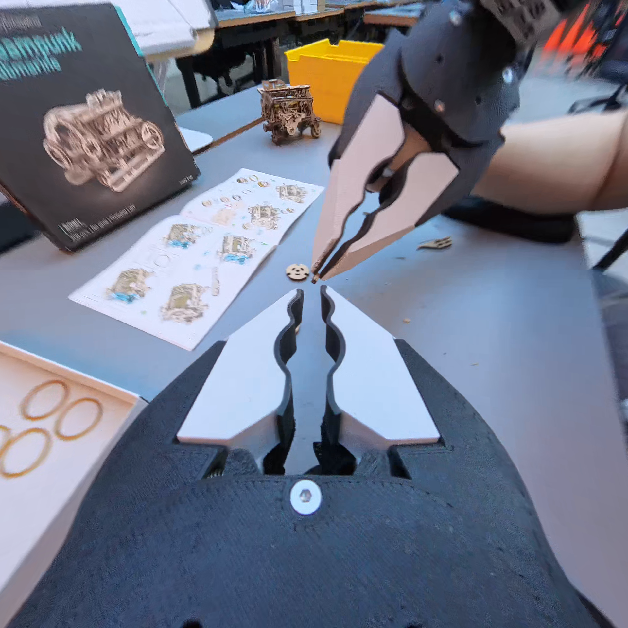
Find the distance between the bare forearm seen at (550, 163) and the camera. 27.9 centimeters.
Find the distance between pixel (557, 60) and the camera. 444.6 centimeters.
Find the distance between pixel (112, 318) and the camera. 23.8 centimeters.
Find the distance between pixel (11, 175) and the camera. 23.4 centimeters.
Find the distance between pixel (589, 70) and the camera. 392.7 centimeters.
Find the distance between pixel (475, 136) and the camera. 15.2 centimeters.
